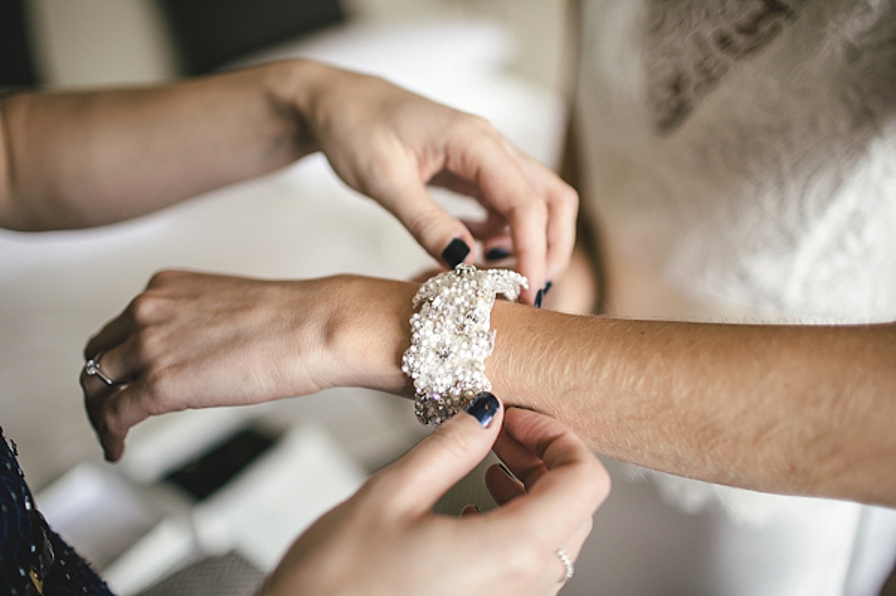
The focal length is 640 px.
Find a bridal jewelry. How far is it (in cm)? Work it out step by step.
Pixel: (454, 338)
Opposite edges: (424, 423), (477, 269)
Size in pixels = √((477 − 424)² + (423 − 269)²) = 163 px
Physical size ≈ 7.2 cm
Depth = focal length × physical size ÷ size in pixels = 640 × 7.2 ÷ 163 = 28.3 cm
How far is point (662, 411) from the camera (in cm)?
26.4
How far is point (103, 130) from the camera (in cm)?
40.7
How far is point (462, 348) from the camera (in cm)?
28.2
